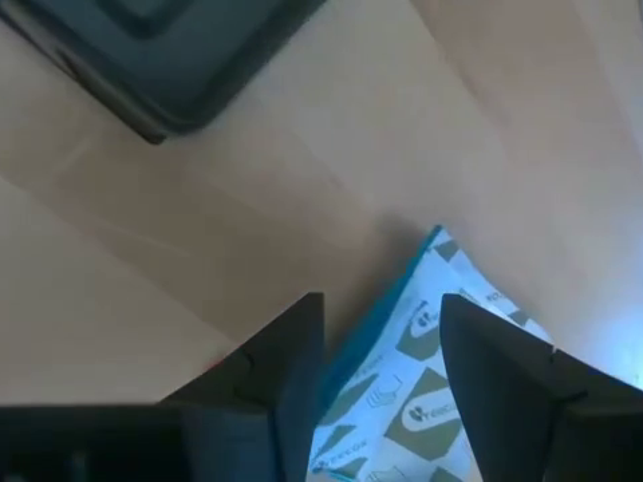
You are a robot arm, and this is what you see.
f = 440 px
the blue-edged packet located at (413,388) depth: 12.3 cm.
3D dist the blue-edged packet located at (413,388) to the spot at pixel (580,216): 8.6 cm.
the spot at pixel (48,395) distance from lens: 9.8 cm.
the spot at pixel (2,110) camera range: 8.6 cm.
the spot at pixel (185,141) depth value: 9.8 cm.
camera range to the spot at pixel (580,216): 14.7 cm.
